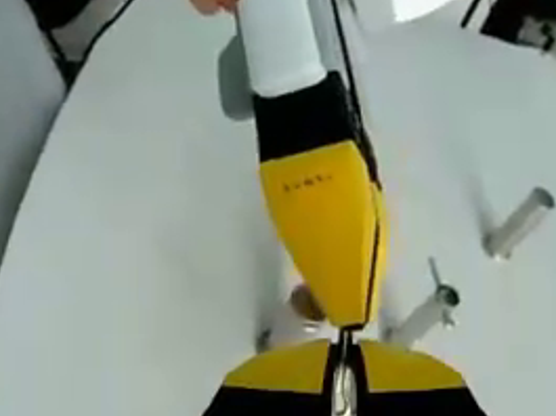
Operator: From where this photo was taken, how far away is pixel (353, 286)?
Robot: Roughly 10.8 centimeters.
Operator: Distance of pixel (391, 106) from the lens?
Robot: Its depth is about 39.0 centimeters.
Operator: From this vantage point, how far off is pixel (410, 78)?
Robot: About 42.9 centimeters.
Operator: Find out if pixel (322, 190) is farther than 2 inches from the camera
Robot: Yep.
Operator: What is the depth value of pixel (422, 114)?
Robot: Estimated at 39.5 centimeters.
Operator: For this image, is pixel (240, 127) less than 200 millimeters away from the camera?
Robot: Nope.
